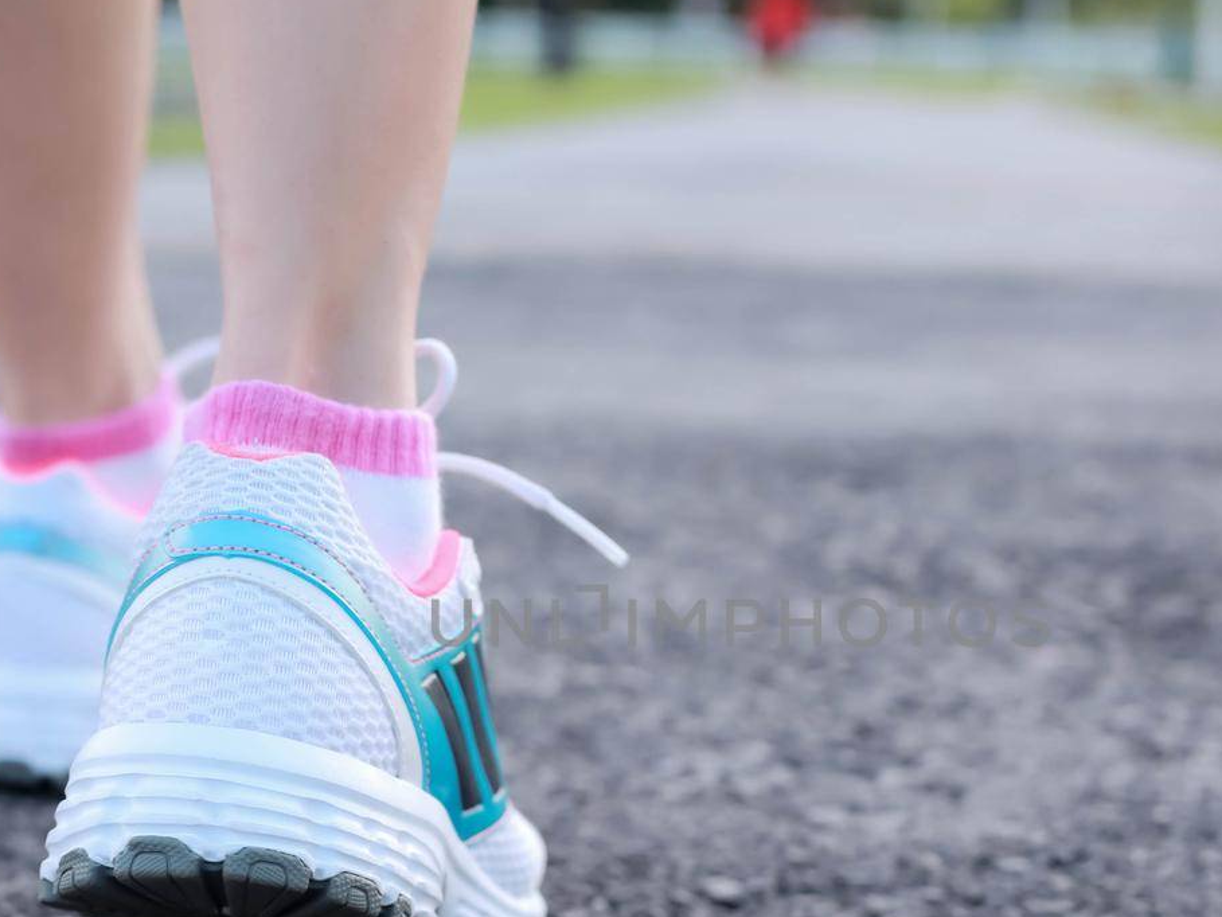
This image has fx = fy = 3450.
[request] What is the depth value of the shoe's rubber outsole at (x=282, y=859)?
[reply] about 73.6 cm
